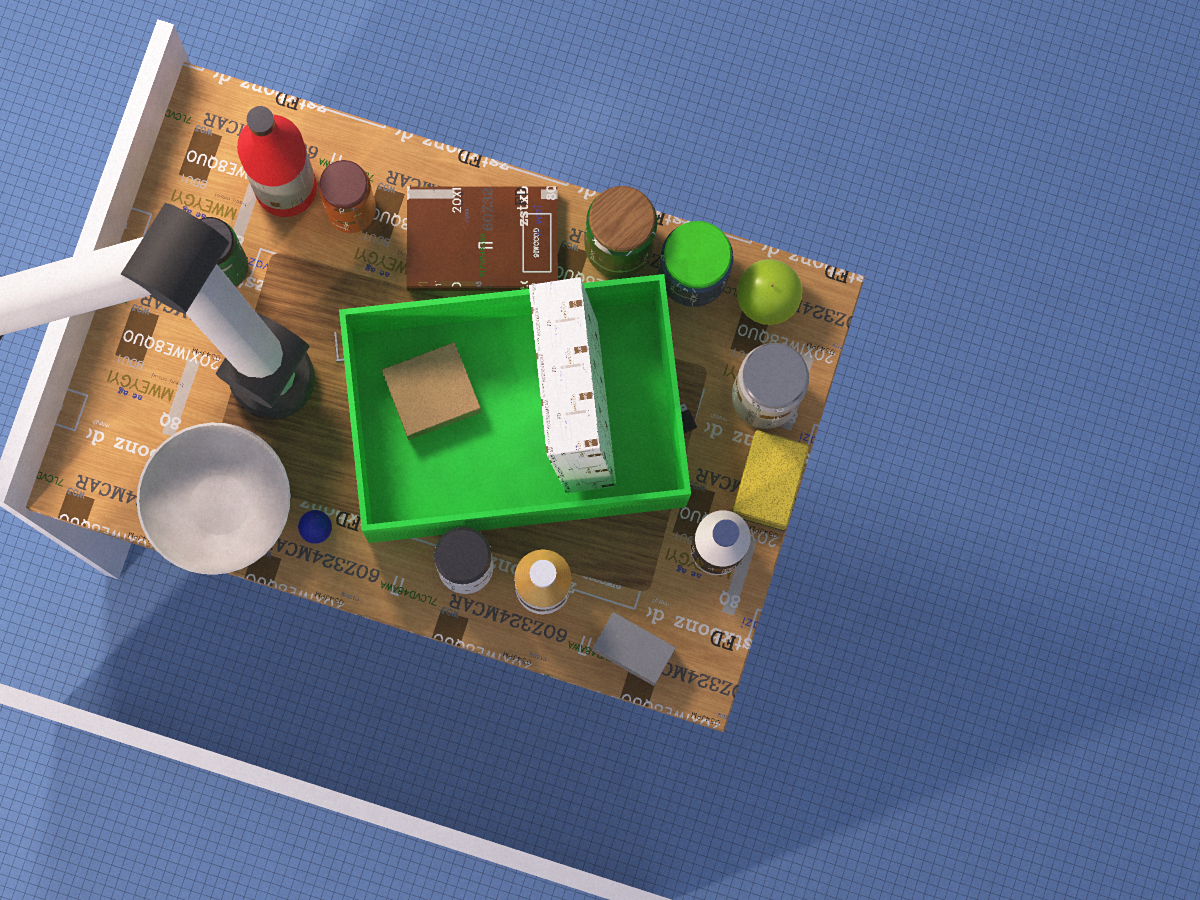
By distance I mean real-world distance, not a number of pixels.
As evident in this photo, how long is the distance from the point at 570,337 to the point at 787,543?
3.169 feet

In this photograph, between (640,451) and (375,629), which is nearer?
(640,451)

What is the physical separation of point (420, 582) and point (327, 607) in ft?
2.476

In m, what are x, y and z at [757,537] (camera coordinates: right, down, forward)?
(0.188, 0.104, 3.213)

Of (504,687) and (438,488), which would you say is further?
(504,687)

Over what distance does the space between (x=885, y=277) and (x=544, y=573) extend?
1.171m

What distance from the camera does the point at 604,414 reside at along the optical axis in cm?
314.8

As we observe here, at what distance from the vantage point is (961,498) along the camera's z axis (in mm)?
3969

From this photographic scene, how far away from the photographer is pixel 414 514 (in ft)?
10.514

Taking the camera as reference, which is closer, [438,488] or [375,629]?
[438,488]

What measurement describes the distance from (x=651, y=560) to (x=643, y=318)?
29.3 cm

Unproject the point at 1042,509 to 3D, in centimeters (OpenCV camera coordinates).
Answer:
(65.3, 8.8, 396.9)

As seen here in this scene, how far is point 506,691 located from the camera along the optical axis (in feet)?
12.835

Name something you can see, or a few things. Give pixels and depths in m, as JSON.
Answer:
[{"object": "jar", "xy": [347, 196], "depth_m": 3.131}, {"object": "bottle", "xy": [720, 542], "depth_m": 3.047}]

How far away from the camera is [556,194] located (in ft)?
10.658

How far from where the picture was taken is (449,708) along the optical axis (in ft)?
12.817

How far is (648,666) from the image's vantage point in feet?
10.318

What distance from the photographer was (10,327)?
278.6cm
